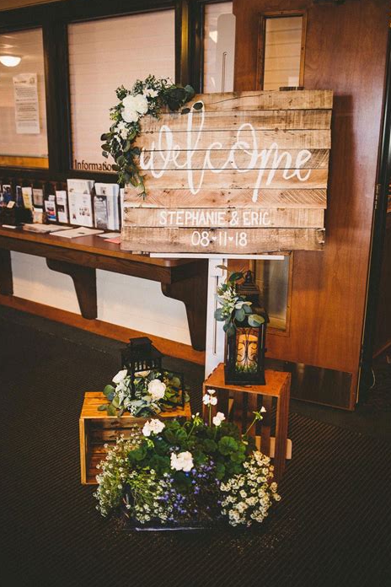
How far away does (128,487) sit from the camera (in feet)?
7.19

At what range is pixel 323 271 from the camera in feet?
10.2

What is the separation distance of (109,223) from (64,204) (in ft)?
1.50

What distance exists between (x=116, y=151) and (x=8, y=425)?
156 cm

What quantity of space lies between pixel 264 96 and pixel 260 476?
1439 millimetres

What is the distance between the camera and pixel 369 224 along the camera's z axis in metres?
2.95

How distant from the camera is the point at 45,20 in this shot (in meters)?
4.12

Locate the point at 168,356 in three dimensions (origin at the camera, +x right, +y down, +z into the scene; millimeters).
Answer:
(-182, 430, 4031)

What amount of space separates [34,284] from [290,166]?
3.11 m

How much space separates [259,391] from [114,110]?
129cm

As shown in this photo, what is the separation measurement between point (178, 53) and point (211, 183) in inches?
60.2

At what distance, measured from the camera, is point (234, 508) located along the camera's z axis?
2.12 m

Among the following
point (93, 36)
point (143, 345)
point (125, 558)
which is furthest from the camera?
point (93, 36)

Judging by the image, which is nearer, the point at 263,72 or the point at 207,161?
the point at 207,161

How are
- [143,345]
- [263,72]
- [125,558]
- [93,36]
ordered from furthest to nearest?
[93,36]
[263,72]
[143,345]
[125,558]

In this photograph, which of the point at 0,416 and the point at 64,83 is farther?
the point at 64,83

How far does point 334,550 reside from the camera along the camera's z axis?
216 cm

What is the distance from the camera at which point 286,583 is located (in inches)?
79.0

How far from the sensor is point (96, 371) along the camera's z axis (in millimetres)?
3727

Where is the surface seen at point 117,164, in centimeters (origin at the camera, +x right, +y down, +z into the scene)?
(-31, -52, 237)

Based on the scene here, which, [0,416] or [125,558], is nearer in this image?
[125,558]

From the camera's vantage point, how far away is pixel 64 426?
3.03m

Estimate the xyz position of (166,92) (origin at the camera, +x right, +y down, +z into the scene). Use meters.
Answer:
(-0.11, -0.78, 2.28)
